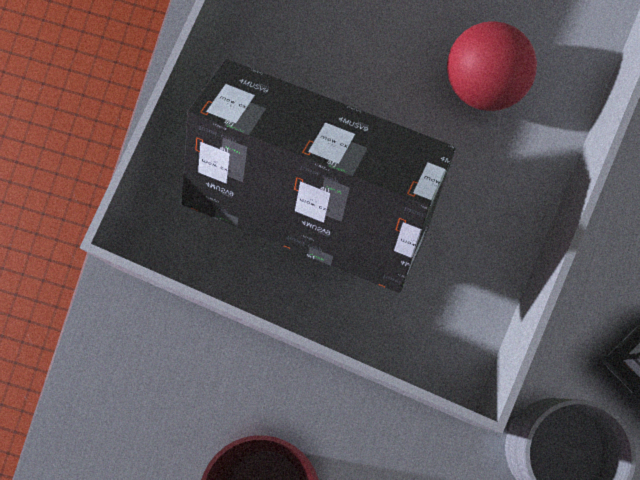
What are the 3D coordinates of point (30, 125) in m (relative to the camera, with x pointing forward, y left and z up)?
(1.462, 0.395, 0.156)

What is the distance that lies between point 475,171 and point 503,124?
0.044 metres

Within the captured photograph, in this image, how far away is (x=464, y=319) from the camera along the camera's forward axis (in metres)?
0.815

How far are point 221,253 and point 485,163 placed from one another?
0.707 ft

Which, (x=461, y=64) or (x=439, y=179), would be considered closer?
(x=439, y=179)

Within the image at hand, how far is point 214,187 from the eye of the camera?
2.374ft

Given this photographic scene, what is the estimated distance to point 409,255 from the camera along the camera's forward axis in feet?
2.288

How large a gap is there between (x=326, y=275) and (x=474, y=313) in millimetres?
116

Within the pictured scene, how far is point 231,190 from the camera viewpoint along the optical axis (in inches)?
28.31

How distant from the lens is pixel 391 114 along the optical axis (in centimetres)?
83.6

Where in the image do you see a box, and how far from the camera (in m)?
(312, 173), 0.677 m

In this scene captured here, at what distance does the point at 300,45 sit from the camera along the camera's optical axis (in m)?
0.843

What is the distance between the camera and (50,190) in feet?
4.756

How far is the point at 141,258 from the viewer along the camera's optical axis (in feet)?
2.691

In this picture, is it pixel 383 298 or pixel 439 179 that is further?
pixel 383 298

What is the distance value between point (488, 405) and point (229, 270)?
8.65 inches

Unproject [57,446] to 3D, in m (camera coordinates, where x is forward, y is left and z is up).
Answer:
(0.804, 0.197, -0.155)

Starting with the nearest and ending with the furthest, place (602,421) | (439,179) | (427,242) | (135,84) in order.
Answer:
(439,179) → (602,421) → (427,242) → (135,84)
